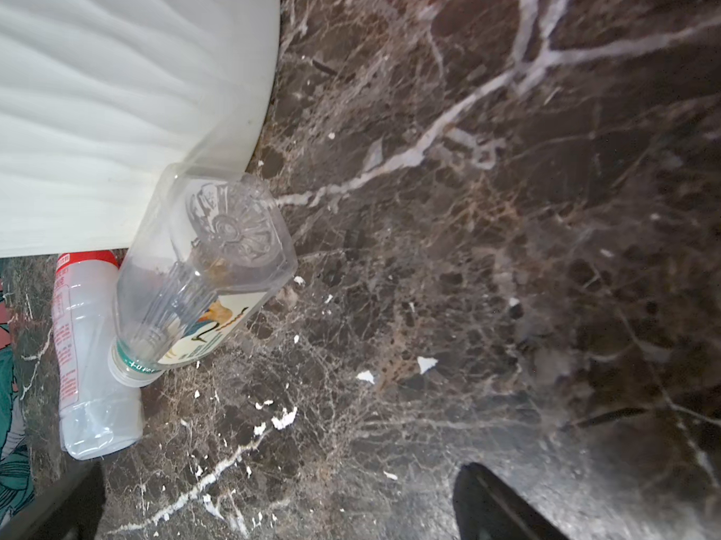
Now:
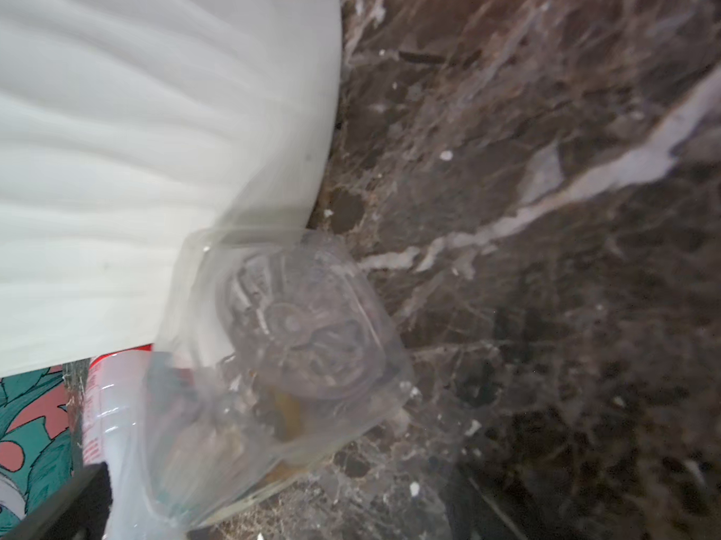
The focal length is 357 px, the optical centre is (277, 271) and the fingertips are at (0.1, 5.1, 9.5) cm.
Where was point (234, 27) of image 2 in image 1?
[204, 30]
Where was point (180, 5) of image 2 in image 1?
[170, 15]
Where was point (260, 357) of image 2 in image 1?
[209, 242]
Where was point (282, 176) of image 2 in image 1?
[230, 133]
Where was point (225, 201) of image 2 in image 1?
[190, 146]
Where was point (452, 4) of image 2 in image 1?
[344, 38]
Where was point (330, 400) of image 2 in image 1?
[251, 268]
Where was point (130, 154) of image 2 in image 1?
[134, 108]
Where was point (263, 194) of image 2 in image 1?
[216, 145]
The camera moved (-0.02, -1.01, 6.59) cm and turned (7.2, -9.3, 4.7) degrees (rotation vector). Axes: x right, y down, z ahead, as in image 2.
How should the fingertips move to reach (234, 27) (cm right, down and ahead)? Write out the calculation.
Match in image 1: (204, 30)
Lens distortion: small, but non-square pixels can throw off triangulation
Depth by eye: about 9.7 cm
Right of the camera: about -1.2 cm
Down from the camera: about -6.2 cm
Offset = (right, down, depth) - fingertips = (-1.2, -6.2, 9.7) - (0.1, 5.1, 9.5) = (-1.3, -11.3, 0.2) cm
Is that point where the fingertips would close? no
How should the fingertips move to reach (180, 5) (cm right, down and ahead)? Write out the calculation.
Match in image 1: (170, 15)
Lens distortion: small, but non-square pixels can throw off triangulation
Depth by eye: about 8.6 cm
Right of the camera: about -2.3 cm
Down from the camera: about -6.0 cm
Offset = (right, down, depth) - fingertips = (-2.3, -6.0, 8.6) - (0.1, 5.1, 9.5) = (-2.4, -11.1, -0.9) cm
Is that point where the fingertips would close? no
